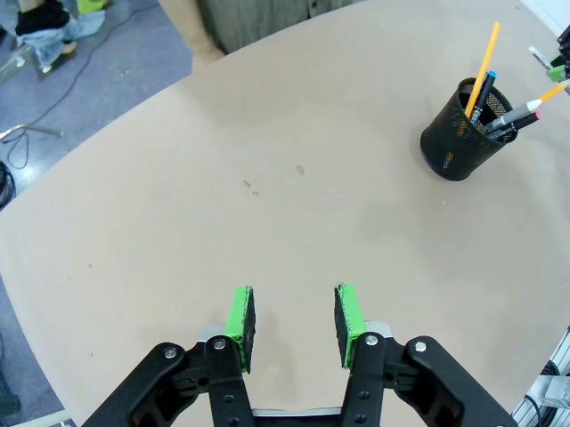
The camera is separated from the point at (x=357, y=54) by 40 cm.
The depth of the point at (x=466, y=28) minus the depth of the point at (x=438, y=245) comes out to 12 cm.
The estimated depth of the point at (x=425, y=320) from the camera is 31 cm.
The camera's distance to the point at (x=235, y=400) comes out to 8 cm.
The estimated depth of the point at (x=53, y=220) from the camera is 31 cm.
